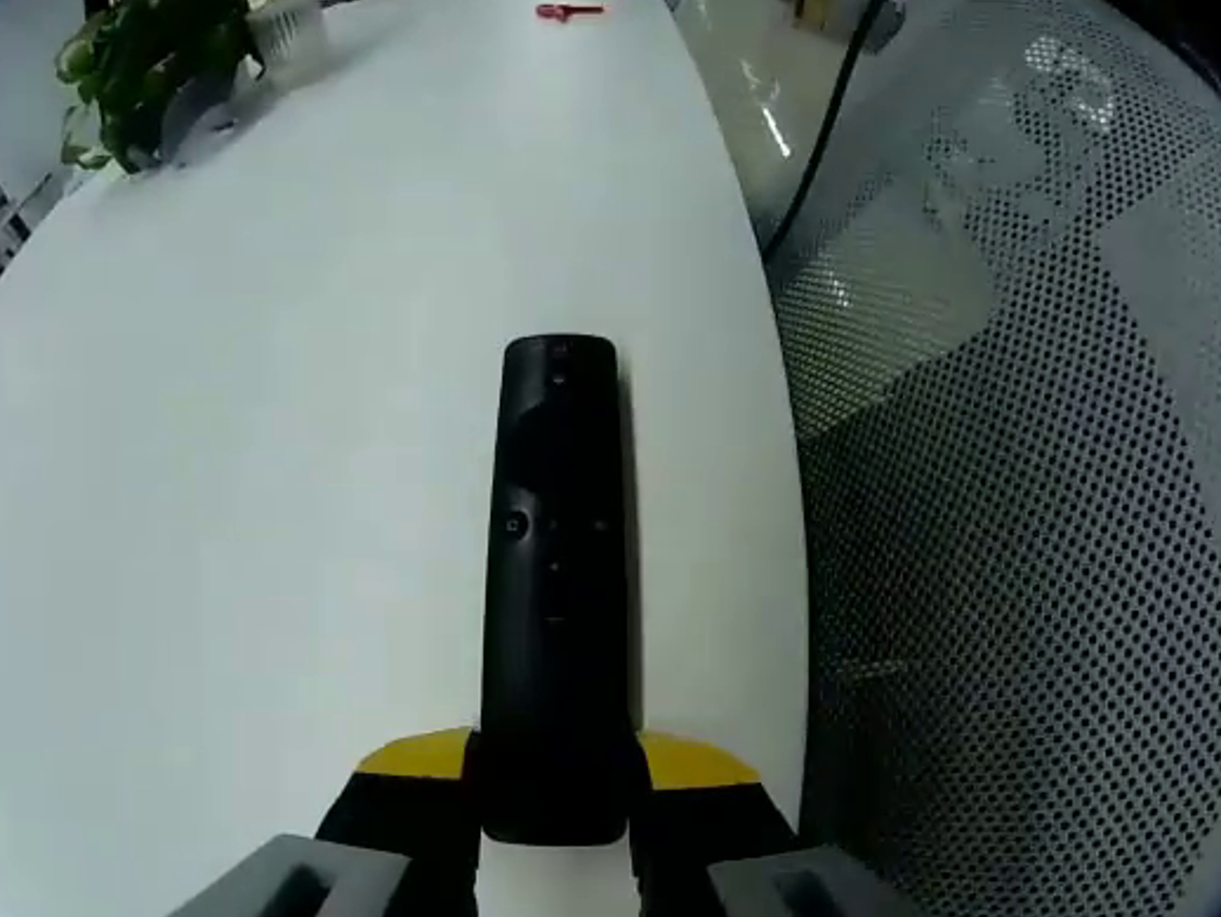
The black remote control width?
3.5 centimetres

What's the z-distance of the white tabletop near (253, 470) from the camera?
16.8 centimetres

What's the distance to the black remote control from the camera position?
11.6 centimetres

